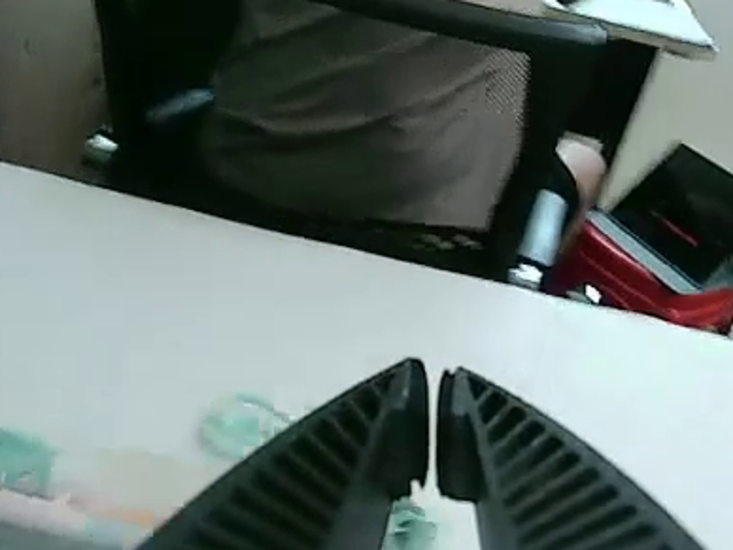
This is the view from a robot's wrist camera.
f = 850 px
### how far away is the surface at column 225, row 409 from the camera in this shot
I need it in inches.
18.2in.

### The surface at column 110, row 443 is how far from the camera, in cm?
43.0cm.

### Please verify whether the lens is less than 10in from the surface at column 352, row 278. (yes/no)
No.

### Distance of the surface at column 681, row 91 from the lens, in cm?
216.1cm.

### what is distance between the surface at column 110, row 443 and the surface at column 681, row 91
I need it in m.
2.052m.

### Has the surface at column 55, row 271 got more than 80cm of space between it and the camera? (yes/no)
No.

